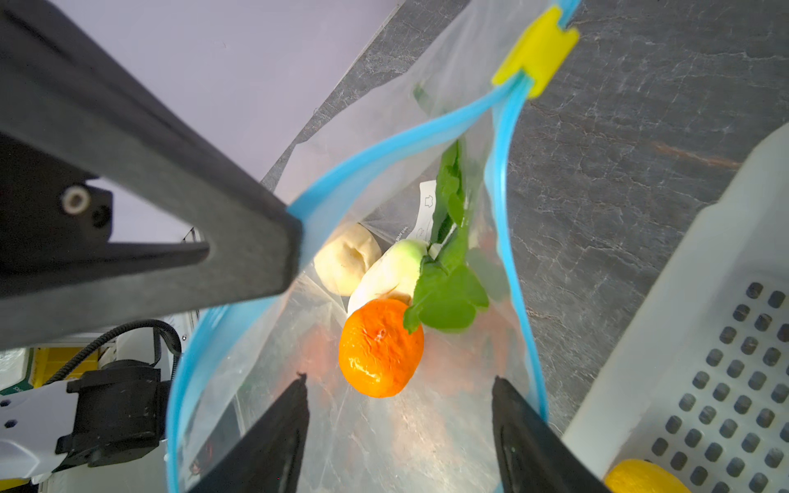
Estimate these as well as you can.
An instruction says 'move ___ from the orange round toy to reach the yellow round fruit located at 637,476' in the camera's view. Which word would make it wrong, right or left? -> left
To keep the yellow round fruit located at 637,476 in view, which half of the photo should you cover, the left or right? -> left
